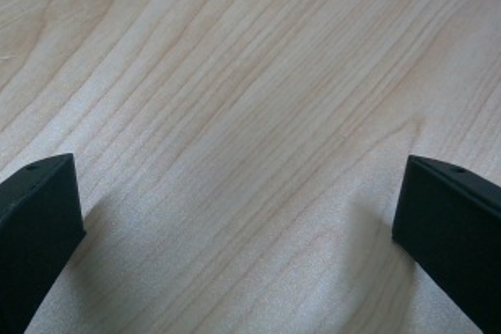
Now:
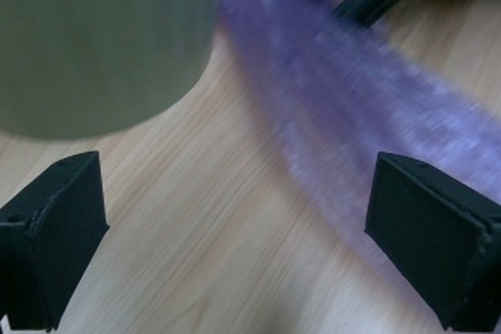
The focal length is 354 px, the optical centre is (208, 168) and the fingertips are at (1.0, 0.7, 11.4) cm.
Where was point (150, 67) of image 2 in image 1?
out of view
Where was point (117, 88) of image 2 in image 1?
out of view
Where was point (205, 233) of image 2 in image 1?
[403, 54]
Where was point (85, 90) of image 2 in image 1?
out of view
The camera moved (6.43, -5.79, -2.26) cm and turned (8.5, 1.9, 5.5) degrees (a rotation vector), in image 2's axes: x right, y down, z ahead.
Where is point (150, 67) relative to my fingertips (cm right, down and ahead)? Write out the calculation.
In image 1: out of view, so can't triangulate
Depth ≈ 16.8 cm
Right of the camera = (x − centre x) × depth ÷ focal length = (150 − 208) × 16.8 ÷ 354 = -2.8 cm
Down from the camera = (y − centre y) × depth ÷ focal length = (67 − 168) × 16.8 ÷ 354 = -4.8 cm
Offset = (right, down, depth) − fingertips = (-2.8, -4.8, 16.8) − (1.0, 0.7, 11.4) = (-3.8, -5.5, 5.4) cm
Between the fingers? no
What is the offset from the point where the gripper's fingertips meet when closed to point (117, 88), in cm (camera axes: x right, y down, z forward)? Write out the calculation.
In image 1: out of view, so can't triangulate
Depth ≈ 16.6 cm
Right of the camera = (x − centre x) × depth ÷ focal length = (117 − 208) × 16.6 ÷ 354 = -4.3 cm
Down from the camera = (y − centre y) × depth ÷ focal length = (88 − 168) × 16.6 ÷ 354 = -3.8 cm
Offset = (right, down, depth) − fingertips = (-4.3, -3.8, 16.6) − (1.0, 0.7, 11.4) = (-5.3, -4.5, 5.2) cm
Between the fingers? no
